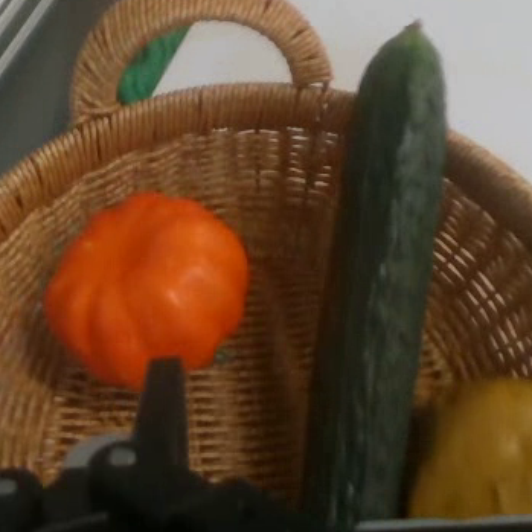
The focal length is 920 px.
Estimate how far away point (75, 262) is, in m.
0.352
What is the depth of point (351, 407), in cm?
31.1
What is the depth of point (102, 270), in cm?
34.5
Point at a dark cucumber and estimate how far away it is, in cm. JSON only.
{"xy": [374, 301], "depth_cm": 31.8}
